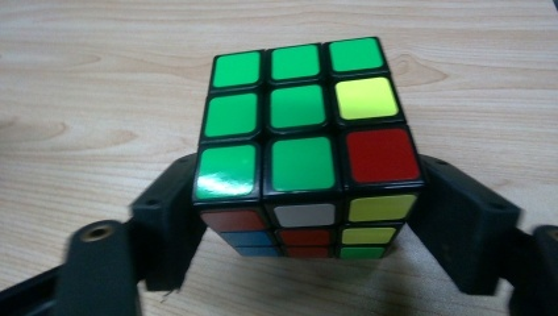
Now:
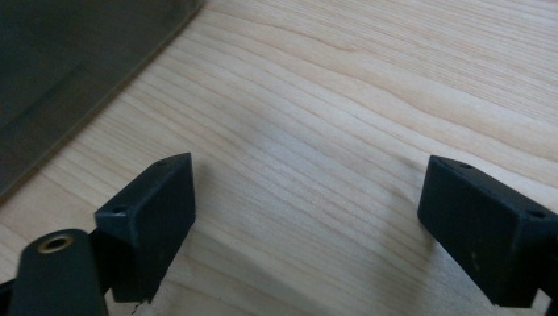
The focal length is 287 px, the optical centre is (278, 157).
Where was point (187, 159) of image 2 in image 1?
on the gripper
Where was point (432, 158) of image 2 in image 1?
on the gripper
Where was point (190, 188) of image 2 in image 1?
on the gripper
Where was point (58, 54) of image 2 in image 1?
out of view
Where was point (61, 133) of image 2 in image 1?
out of view
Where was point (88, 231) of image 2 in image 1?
on the gripper
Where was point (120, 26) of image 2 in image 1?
out of view
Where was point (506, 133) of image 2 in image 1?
out of view
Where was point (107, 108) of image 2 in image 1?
out of view
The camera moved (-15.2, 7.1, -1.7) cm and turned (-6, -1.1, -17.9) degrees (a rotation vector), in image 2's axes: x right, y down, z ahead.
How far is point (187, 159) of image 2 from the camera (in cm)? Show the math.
Same point in image 1: it moves with the camera, so can't triangulate
Depth ≈ 8.5 cm
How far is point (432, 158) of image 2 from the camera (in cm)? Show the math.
Same point in image 1: it moves with the camera, so can't triangulate
Depth ≈ 8.4 cm
